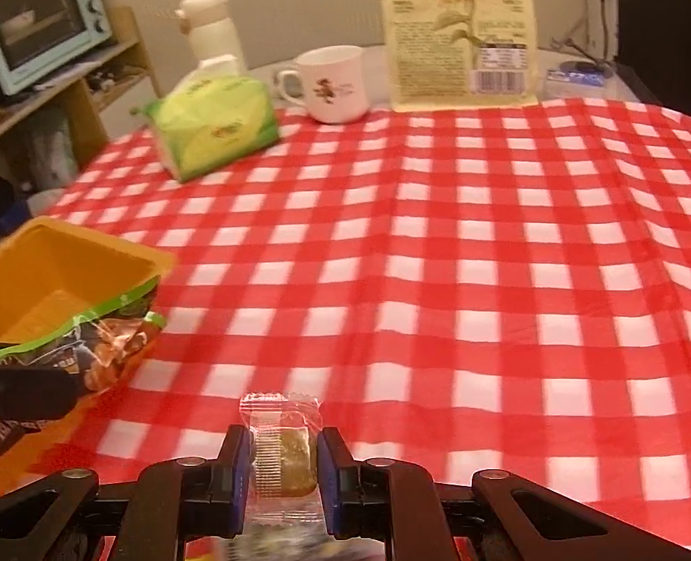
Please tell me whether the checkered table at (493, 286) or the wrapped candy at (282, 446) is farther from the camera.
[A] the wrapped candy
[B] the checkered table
B
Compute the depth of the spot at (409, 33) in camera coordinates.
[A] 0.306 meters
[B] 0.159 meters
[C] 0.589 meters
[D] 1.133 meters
C
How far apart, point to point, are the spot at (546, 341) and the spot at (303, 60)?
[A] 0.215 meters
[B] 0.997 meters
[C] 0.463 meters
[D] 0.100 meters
C
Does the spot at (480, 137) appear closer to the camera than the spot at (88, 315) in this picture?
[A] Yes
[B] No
B
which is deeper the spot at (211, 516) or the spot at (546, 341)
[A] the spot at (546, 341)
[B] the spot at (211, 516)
A
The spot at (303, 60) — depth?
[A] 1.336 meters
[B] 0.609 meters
B
